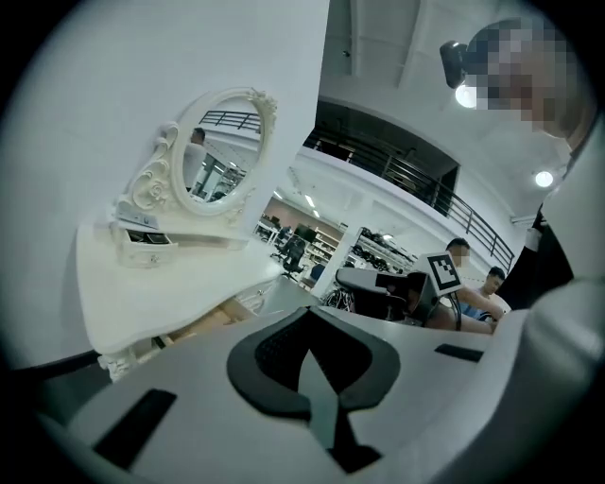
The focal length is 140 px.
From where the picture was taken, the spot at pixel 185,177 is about 48 cm away.
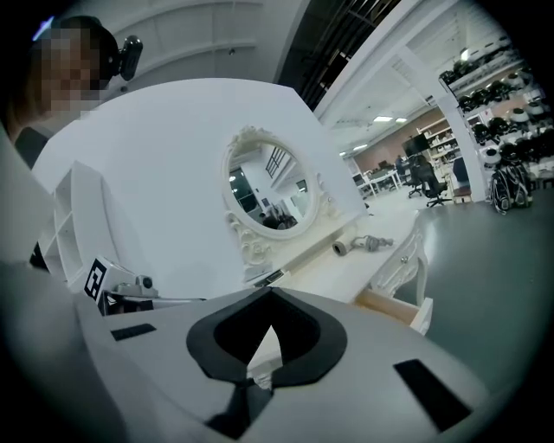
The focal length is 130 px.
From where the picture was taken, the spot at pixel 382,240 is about 40 cm away.
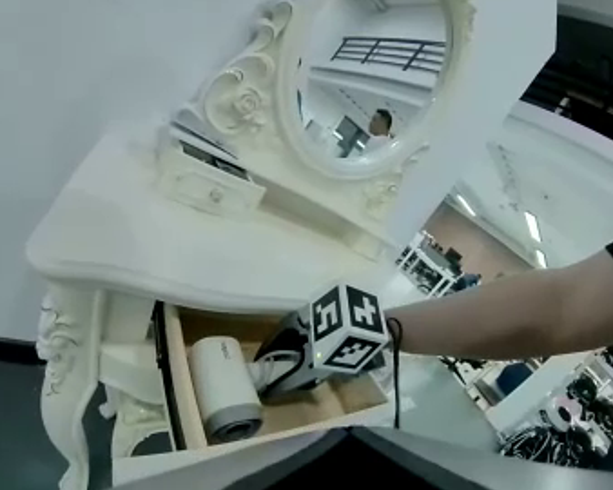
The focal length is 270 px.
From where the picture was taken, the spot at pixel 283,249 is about 53 cm away.
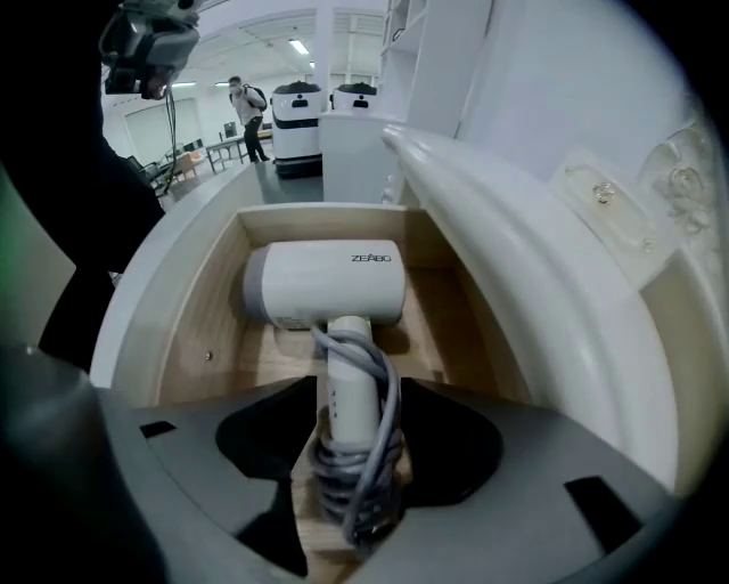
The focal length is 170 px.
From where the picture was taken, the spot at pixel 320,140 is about 62 cm away.
